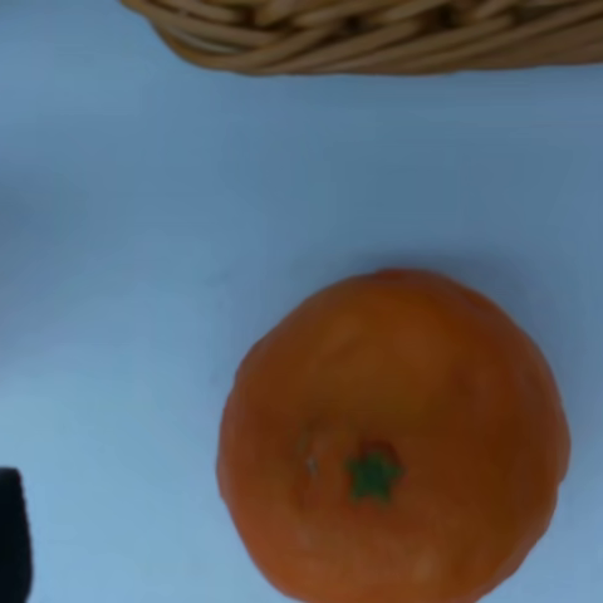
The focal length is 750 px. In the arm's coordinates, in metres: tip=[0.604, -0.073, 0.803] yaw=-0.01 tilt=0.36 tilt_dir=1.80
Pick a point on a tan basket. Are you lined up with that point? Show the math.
Tan basket: at (226, 38)
Going straight down, the gripper lands at: (338, 406)
Gap right in the image: about -0.026 m
Gap up in the image: about 0.094 m
Image right, in the arm's axes = (cos(yaw), sin(yaw)) = (cos(-0.01), sin(-0.01)) = (1.000, -0.010)
Image up, in the arm's axes = (-sin(yaw), cos(yaw)) = (0.010, 1.000)
Move = gap right * image right + gap up * image up = -0.026 * (1.000, -0.010) + 0.094 * (0.010, 1.000) = (-0.025, 0.094) m
Goal = tip + move = (0.604, -0.073) + (-0.025, 0.094) = (0.579, 0.021) m
Length of the move = sqrt((-0.025)^2 + 0.094^2) = 0.097 m
Lined up (within 0.02 m)? 0.097 >= 0.02, so no
